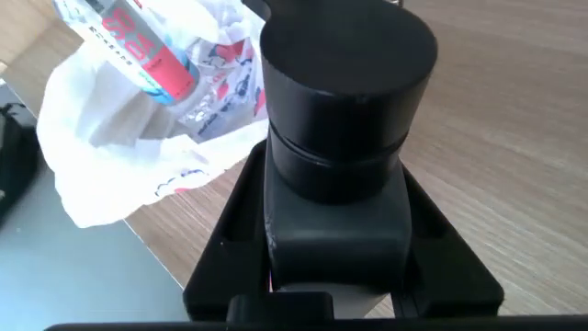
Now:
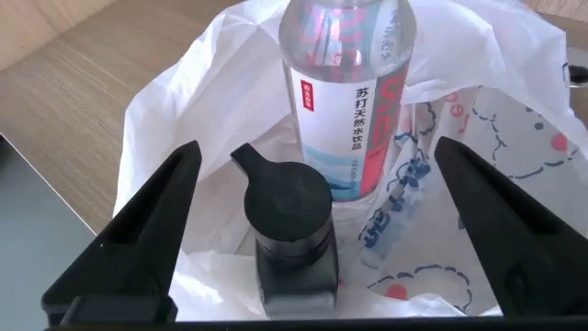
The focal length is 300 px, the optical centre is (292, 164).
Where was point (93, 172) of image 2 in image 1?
hidden
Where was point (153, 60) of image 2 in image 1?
hidden
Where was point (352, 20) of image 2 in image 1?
out of view
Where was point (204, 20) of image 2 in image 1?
out of view
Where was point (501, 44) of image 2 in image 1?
out of view
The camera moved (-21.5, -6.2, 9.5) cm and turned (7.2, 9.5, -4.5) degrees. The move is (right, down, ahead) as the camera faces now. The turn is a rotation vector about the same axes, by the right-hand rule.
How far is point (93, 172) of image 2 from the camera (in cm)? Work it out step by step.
Same point in image 1: hidden, so can't triangulate
Depth ≈ 30.1 cm
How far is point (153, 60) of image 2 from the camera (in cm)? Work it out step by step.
Same point in image 1: hidden, so can't triangulate
Depth ≈ 39.7 cm
